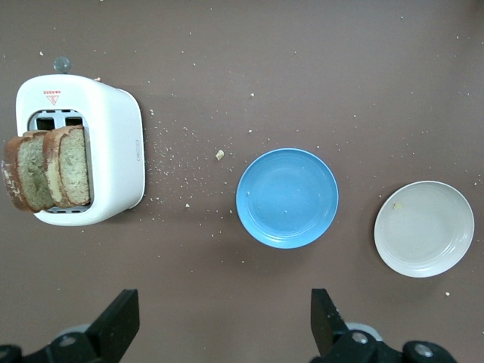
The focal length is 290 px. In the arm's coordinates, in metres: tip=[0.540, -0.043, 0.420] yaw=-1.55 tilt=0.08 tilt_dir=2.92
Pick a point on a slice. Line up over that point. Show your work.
Slice: pixel (64, 145)
Going straight down, the gripper lands at: (243, 182)
Gap right in the image ≈ -0.221 m
Gap up in the image ≈ 0.081 m
Image right, in the arm's axes = (cos(yaw), sin(yaw)) = (cos(-1.55), sin(-1.55)) = (0.021, -1.000)
Image up, in the arm's axes = (-sin(yaw), cos(yaw)) = (1.000, 0.021)
Move = gap right × image right + gap up × image up = -0.221 × (0.021, -1.000) + 0.081 × (1.000, 0.021) = (0.076, 0.223) m
Target = tip + move = (0.540, -0.043) + (0.076, 0.223) = (0.616, 0.180) m
Distance to move = √(0.076² + 0.223²) = 0.236 m
Lined up before moving (within 0.02 m)? 0.236 ≥ 0.02, so no
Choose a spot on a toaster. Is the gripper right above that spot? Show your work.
Toaster: pixel (53, 101)
Going straight down, the gripper lands at: (243, 182)
Gap right in the image ≈ -0.261 m
Gap up in the image ≈ 0.141 m
Image right, in the arm's axes = (cos(yaw), sin(yaw)) = (cos(-1.55), sin(-1.55)) = (0.021, -1.000)
Image up, in the arm's axes = (-sin(yaw), cos(yaw)) = (1.000, 0.021)
Move = gap right × image right + gap up × image up = -0.261 × (0.021, -1.000) + 0.141 × (1.000, 0.021) = (0.136, 0.264) m
Target = tip + move = (0.540, -0.043) + (0.136, 0.264) = (0.676, 0.221) m
Distance to move = √(0.136² + 0.264²) = 0.297 m
Lined up (within 0.02 m)? 0.297 ≥ 0.02, so no
